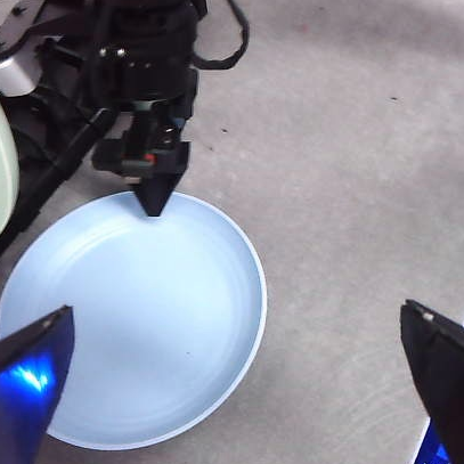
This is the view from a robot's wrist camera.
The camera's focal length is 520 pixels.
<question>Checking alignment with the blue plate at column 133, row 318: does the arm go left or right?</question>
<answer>left</answer>
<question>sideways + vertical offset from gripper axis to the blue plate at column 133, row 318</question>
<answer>left: 8.2 centimeters, then down: 14.4 centimeters</answer>
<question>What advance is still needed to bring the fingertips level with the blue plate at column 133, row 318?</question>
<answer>23.4 centimeters</answer>
